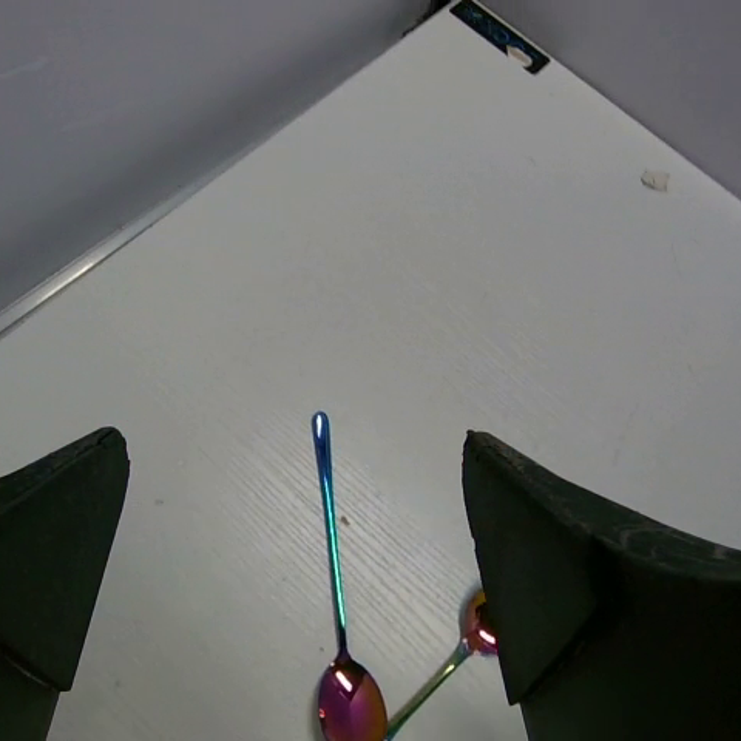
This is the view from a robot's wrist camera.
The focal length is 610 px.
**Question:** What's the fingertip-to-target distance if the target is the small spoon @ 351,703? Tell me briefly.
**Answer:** From the end effector fingertips to the small spoon @ 351,703 it is 256 millimetres.

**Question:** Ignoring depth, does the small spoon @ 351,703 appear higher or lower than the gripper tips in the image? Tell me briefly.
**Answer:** In the image, the small spoon @ 351,703 appears lower than the gripper tips.

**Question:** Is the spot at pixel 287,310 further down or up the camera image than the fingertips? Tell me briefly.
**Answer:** In the camera image, the spot at pixel 287,310 appears further up.

